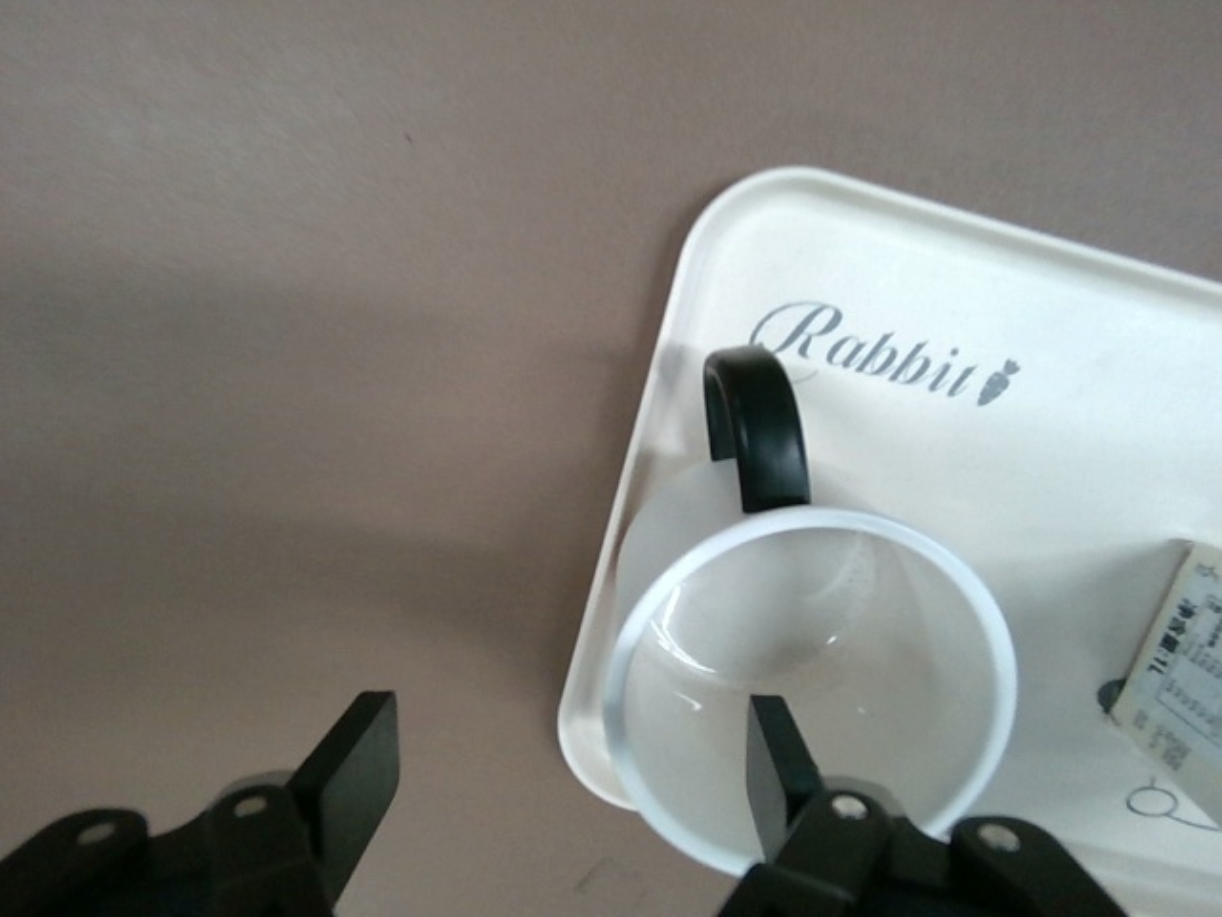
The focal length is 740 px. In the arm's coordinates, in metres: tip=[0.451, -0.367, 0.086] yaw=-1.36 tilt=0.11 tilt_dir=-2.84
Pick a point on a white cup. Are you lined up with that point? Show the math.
White cup: at (812, 671)
Where the gripper would land: (583, 599)
Error right in the picture ~ 0.079 m
Error up in the picture ~ -0.029 m
Picture right, in the arm's axes = (cos(yaw), sin(yaw)) = (cos(-1.36), sin(-1.36)) = (0.209, -0.978)
Picture up, in the arm's axes = (-sin(yaw), cos(yaw)) = (0.978, 0.209)
Move = error right * picture right + error up * picture up = 0.079 * (0.209, -0.978) + (-0.029) * (0.978, 0.209) = (-0.012, -0.083) m
New position = tip + move = (0.451, -0.367) + (-0.012, -0.083) = (0.439, -0.450) m
Distance to move = sqrt((-0.012)**2 + (-0.083)**2) = 0.084 m
Lined up (within 0.02 m)? 0.084 >= 0.02, so no
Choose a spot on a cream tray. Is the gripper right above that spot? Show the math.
Cream tray: at (1070, 442)
Where the gripper would land: (583, 599)
Error right in the picture ~ 0.163 m
Error up in the picture ~ 0.050 m
Picture right, in the arm's axes = (cos(yaw), sin(yaw)) = (cos(-1.36), sin(-1.36)) = (0.209, -0.978)
Picture up, in the arm's axes = (-sin(yaw), cos(yaw)) = (0.978, 0.209)
Move = error right * picture right + error up * picture up = 0.163 * (0.209, -0.978) + 0.050 * (0.978, 0.209) = (0.083, -0.149) m
New position = tip + move = (0.451, -0.367) + (0.083, -0.149) = (0.534, -0.516) m
Distance to move = sqrt(0.083**2 + (-0.149)**2) = 0.171 m
Lined up (within 0.02 m)? 0.171 >= 0.02, so no
